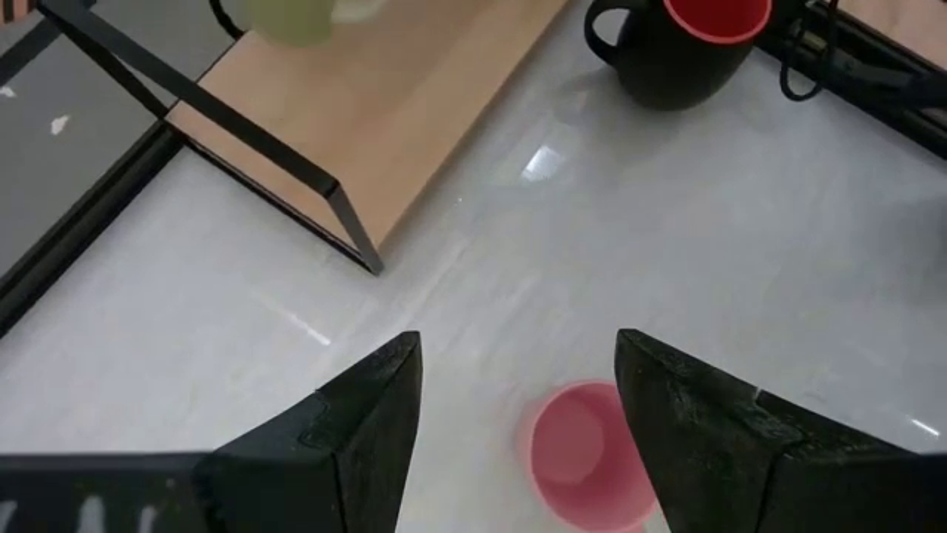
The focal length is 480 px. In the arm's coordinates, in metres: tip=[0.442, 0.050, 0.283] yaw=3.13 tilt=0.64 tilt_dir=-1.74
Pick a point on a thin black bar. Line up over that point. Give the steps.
Thin black bar: at (107, 45)
Where the gripper would land: (450, 393)
Offset right in the picture ≈ -0.182 m
Offset up in the picture ≈ 0.159 m
Picture right, in the arm's axes = (cos(yaw), sin(yaw)) = (cos(3.13), sin(3.13)) = (-1.000, 0.012)
Picture up, in the arm's axes = (-sin(yaw), cos(yaw)) = (-0.012, -1.000)
Move = offset right × picture right + offset up × picture up = -0.182 × (-1.000, 0.012) + 0.159 × (-0.012, -1.000) = (0.180, -0.161) m
Target = tip + move = (0.442, 0.050) + (0.180, -0.161) = (0.622, -0.111) m
Length of the move = √(0.180² + (-0.161)²) = 0.241 m
Lined up before moving (within 0.02 m)? 0.241 ≥ 0.02, so no
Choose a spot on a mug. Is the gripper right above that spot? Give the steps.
Mug: at (675, 57)
Where the gripper would land: (450, 393)
Offset right in the picture ≈ 0.165 m
Offset up in the picture ≈ 0.252 m
Picture right, in the arm's axes = (cos(yaw), sin(yaw)) = (cos(3.13), sin(3.13)) = (-1.000, 0.012)
Picture up, in the arm's axes = (-sin(yaw), cos(yaw)) = (-0.012, -1.000)
Move = offset right × picture right + offset up × picture up = 0.165 × (-1.000, 0.012) + 0.252 × (-0.012, -1.000) = (-0.168, -0.250) m
Target = tip + move = (0.442, 0.050) + (-0.168, -0.250) = (0.274, -0.200) m
Length of the move = √((-0.168)² + (-0.250)²) = 0.301 m
Lined up (within 0.02 m)? 0.301 ≥ 0.02, so no
